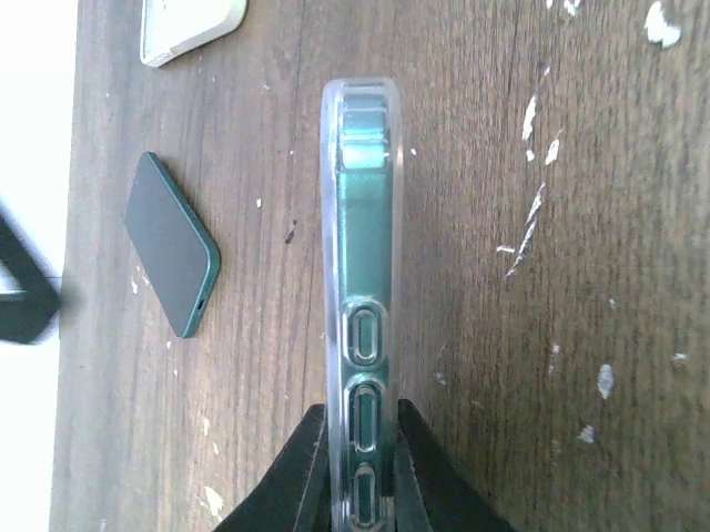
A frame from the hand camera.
Is point (523, 258) at a shallower depth than point (351, 331)? Yes or no?
No.
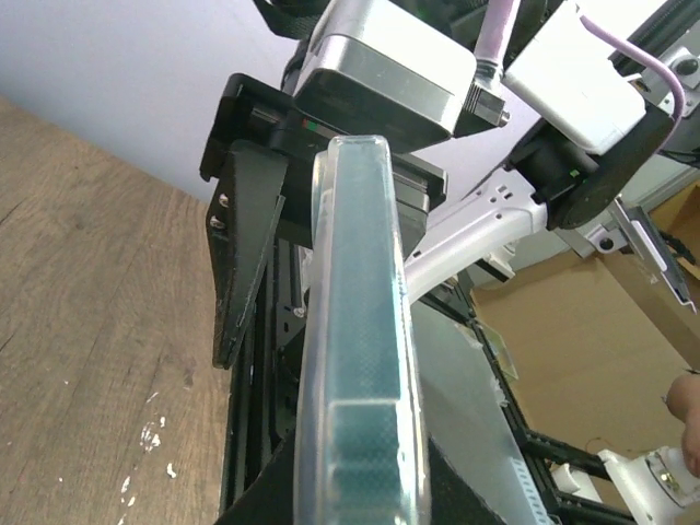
Is point (548, 259) at a shallower depth than point (466, 243)? Yes or no?
No.
